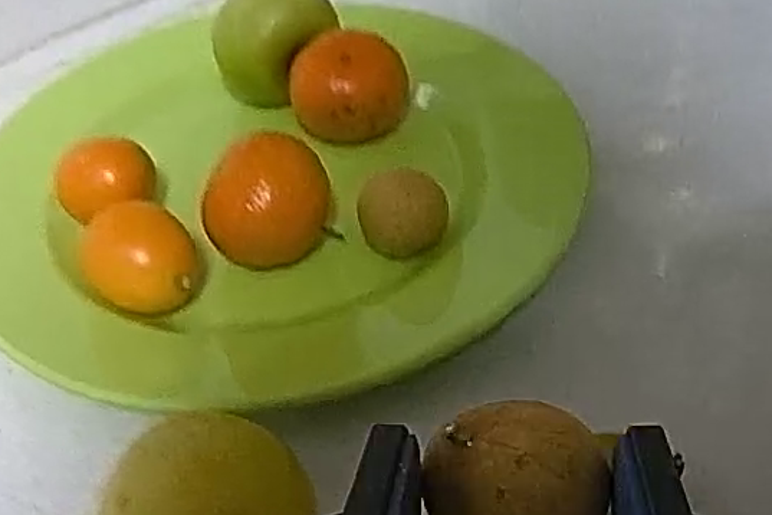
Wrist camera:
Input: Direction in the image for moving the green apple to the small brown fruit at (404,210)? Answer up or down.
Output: Down.
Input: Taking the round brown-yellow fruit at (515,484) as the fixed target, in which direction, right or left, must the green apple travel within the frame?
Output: Right.
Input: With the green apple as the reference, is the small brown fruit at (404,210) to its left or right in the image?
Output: Right.
